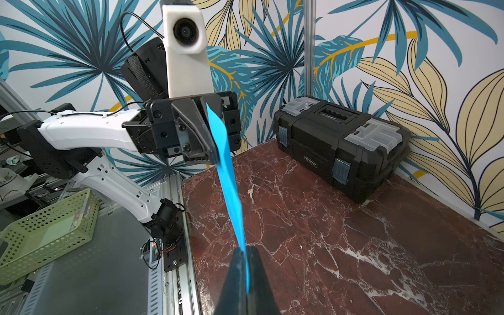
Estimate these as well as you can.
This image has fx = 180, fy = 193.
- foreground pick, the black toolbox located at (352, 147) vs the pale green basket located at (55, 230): the black toolbox
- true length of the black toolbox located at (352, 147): 16.0 inches
